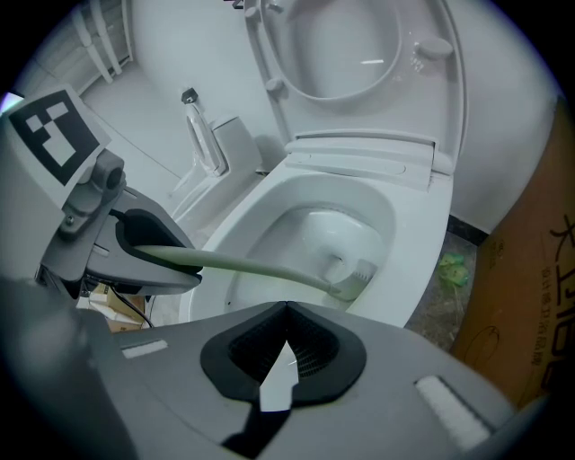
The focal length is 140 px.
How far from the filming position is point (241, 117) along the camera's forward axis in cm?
75.7

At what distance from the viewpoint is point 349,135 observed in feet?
0.715

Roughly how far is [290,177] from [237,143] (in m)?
0.557

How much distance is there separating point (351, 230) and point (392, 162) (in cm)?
18.2

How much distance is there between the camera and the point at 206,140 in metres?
0.537

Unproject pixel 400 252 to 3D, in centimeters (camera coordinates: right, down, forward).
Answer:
(11.9, 2.2, 11.8)

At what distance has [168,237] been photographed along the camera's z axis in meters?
0.113

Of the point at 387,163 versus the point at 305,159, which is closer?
the point at 387,163

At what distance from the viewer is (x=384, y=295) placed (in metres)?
0.104

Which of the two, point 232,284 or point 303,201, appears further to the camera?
point 303,201

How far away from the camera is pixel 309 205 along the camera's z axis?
348 millimetres

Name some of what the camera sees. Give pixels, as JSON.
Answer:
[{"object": "lid", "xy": [359, 46]}]

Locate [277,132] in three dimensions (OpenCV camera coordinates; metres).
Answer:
(-0.060, -0.595, 0.704)

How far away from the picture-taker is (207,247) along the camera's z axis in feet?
0.863

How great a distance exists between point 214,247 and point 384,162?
1.125 feet

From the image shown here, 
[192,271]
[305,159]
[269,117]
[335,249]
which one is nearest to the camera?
[192,271]

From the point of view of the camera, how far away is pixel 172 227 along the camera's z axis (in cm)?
12.0

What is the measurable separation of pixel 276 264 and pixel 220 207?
23.83 inches
